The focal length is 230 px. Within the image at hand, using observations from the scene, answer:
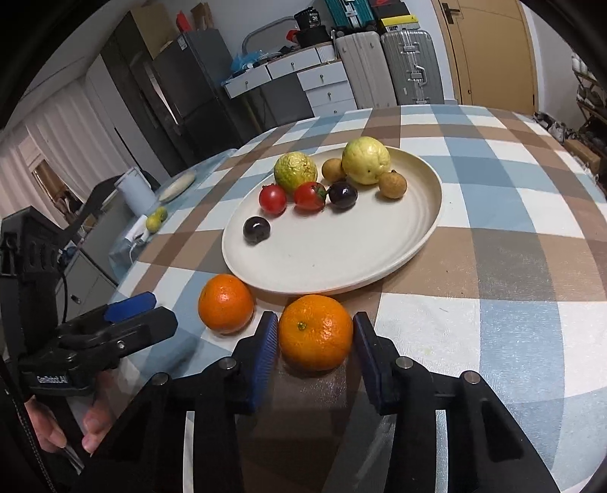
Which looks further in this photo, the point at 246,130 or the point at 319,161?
the point at 246,130

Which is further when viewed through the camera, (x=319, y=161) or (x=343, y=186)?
(x=319, y=161)

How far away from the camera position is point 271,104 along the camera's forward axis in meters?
2.122

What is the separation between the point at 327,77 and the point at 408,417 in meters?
2.040

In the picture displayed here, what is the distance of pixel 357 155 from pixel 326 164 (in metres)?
0.046

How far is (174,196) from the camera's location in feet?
2.564

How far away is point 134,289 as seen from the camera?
271mm

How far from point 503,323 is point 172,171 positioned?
138.72 inches

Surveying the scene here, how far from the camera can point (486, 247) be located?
0.132 meters

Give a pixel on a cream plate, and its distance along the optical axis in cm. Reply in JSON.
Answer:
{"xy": [341, 261], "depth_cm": 17.1}

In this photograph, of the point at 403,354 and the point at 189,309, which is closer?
the point at 403,354

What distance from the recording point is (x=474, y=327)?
4.12 inches

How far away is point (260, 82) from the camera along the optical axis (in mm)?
1511

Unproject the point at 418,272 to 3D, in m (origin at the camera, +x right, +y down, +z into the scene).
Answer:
(0.068, 0.007, 0.142)

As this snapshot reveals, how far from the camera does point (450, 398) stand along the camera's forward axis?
0.204ft

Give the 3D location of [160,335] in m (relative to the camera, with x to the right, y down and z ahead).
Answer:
(-0.092, 0.044, 0.112)

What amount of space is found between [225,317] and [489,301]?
167 mm

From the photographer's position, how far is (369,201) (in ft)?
0.659
